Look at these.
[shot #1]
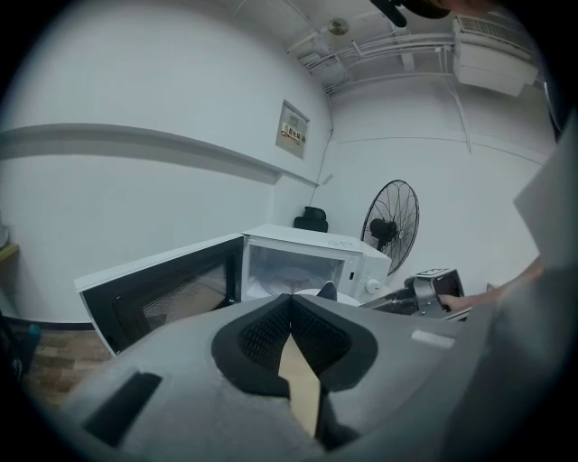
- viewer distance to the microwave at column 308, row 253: 0.371 m
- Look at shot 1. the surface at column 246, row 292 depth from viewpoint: 0.422 m
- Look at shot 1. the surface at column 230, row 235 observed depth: 0.341 m
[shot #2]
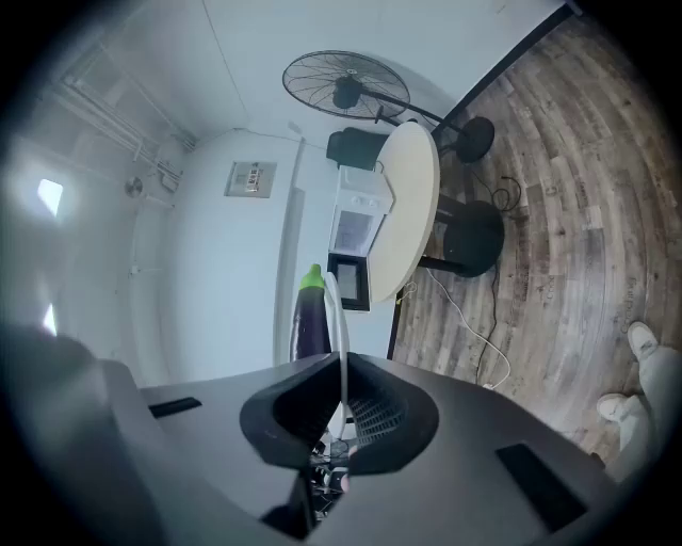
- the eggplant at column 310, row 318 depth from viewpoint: 0.142 m
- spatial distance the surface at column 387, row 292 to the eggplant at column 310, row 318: 0.573 m
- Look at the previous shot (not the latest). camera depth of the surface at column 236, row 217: 1.206 m
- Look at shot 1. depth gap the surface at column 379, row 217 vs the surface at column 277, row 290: 0.571 m
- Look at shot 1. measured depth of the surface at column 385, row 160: 1.306 m
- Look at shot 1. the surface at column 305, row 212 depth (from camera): 1.623 m
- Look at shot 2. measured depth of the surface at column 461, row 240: 1.045 m
